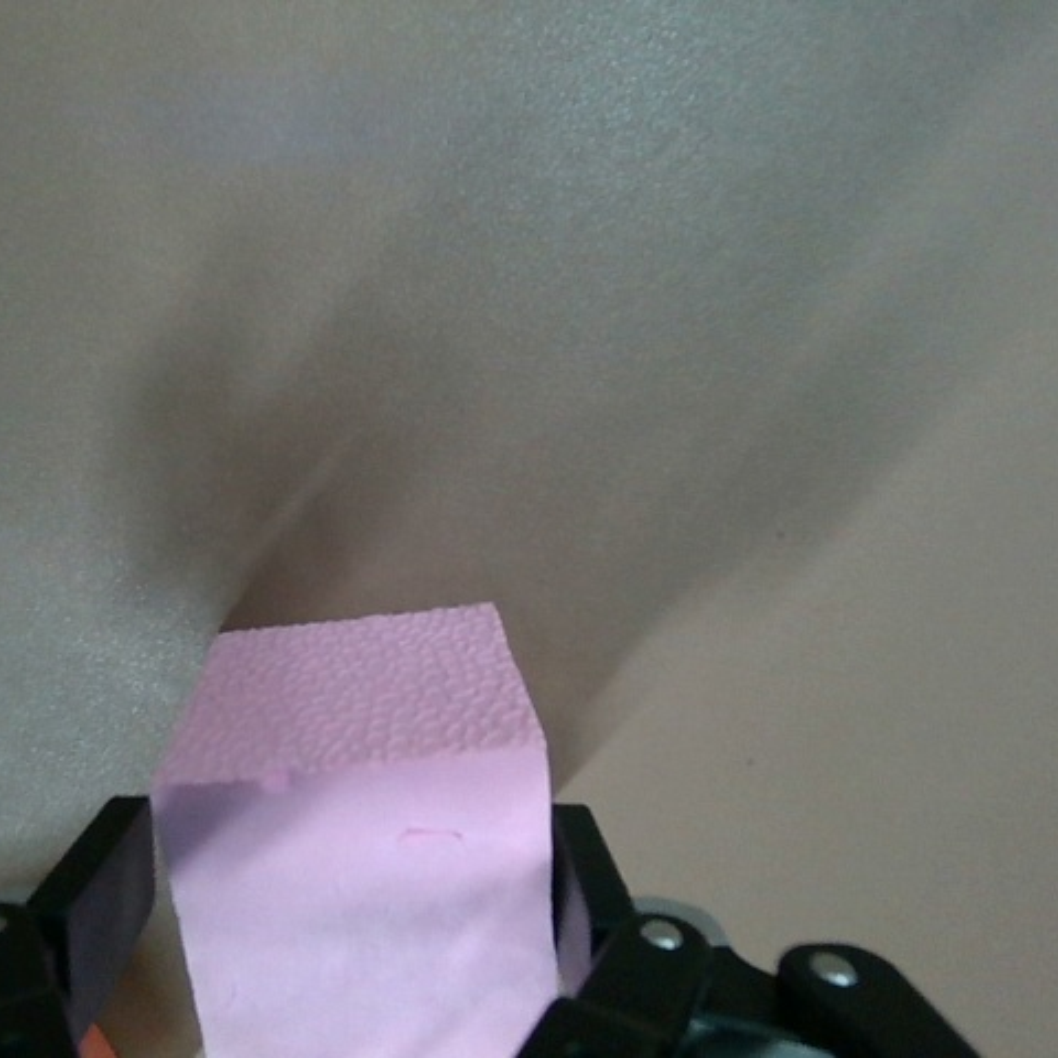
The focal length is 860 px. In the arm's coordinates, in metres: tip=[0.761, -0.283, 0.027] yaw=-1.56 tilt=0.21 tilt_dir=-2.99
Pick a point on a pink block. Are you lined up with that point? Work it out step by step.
Pink block: at (353, 858)
Spot straight below the gripper: (350, 861)
Gap right in the image ~ 0.002 m
Gap up in the image ~ 0.021 m
Image right, in the arm's axes = (cos(yaw), sin(yaw)) = (cos(-1.56), sin(-1.56)) = (0.011, -1.000)
Image up, in the arm's axes = (-sin(yaw), cos(yaw)) = (1.000, 0.011)
Move = gap right * image right + gap up * image up = 0.002 * (0.011, -1.000) + 0.021 * (1.000, 0.011) = (0.021, -0.002) m
Target = tip + move = (0.761, -0.283) + (0.021, -0.002) = (0.782, -0.285) m
Length of the move = sqrt(0.021**2 + (-0.002)**2) = 0.021 m
Lined up (within 0.02 m)? 0.021 >= 0.02, so no
